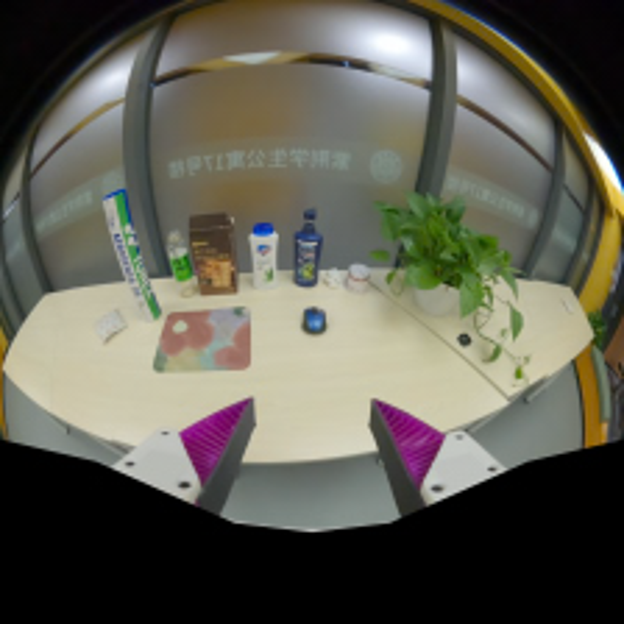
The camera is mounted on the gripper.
**Question:** What depth does the camera see the tall green-and-white box at pixel (126, 252) at? Roughly is fine.
**Answer:** 44 centimeters

**Question:** need distance the dark blue bottle at pixel (310, 249) to the small blue mouse at pixel (316, 324)
Roughly is fine.
**Answer:** 21 centimeters

**Question:** Compare the small blue mouse at pixel (316, 324) with the pale curved table at pixel (307, 385): which one is closer to the camera?
**Answer:** the pale curved table

**Question:** Depth of the brown box at pixel (215, 246) from the viewer? Roughly is fine.
**Answer:** 60 centimeters

**Question:** Quick one: depth of the reddish patterned mouse mat at pixel (201, 338)? Roughly is fine.
**Answer:** 58 centimeters

**Question:** Is the distance from the camera to the green bottle at pixel (185, 268) greater than the distance to point (483, 413)? Yes or no?
**Answer:** yes

**Question:** Where along the depth axis is the dark blue bottle at pixel (310, 249), counting from the camera? Roughly is fine.
**Answer:** 66 centimeters

**Question:** Is it point (377, 394) or the white bottle at pixel (266, 252) that's closer to the camera?
**Answer:** point (377, 394)

